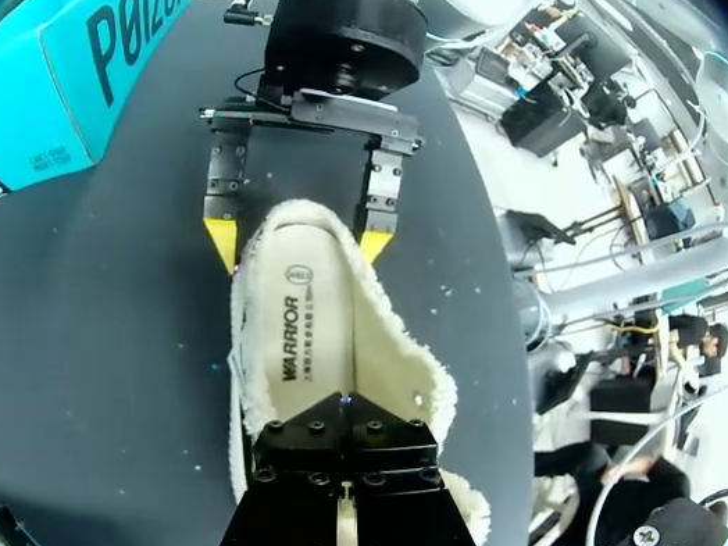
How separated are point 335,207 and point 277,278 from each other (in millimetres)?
101

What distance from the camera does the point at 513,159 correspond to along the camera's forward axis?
75.40 inches

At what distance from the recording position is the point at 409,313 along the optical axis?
0.244 m

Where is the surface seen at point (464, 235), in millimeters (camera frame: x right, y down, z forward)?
(109, -41, 303)

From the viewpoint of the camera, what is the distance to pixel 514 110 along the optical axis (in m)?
1.722

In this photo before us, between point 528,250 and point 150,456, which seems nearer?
point 150,456

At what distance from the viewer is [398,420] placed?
8.7 centimetres

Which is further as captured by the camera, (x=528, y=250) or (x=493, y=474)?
(x=528, y=250)

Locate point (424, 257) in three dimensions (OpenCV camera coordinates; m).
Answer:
(0.056, -0.014, 0.268)

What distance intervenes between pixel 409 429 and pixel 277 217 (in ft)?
0.442

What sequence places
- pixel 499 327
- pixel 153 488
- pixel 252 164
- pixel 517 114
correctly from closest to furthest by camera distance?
pixel 153 488
pixel 252 164
pixel 499 327
pixel 517 114

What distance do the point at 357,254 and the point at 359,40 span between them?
0.390ft

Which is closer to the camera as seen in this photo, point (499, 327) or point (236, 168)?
point (236, 168)

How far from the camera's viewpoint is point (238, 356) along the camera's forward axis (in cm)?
13.3

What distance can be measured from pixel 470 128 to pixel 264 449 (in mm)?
2132

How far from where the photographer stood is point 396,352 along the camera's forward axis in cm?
13.2

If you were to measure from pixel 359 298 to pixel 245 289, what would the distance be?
0.207 feet

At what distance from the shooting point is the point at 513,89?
1.656 metres

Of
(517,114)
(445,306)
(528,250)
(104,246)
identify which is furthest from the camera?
(517,114)

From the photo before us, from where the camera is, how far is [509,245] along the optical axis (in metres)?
1.008

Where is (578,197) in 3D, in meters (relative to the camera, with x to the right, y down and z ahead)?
(2.244, -0.812, 2.393)

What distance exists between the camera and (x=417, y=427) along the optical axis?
83mm

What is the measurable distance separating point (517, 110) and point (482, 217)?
2037 millimetres
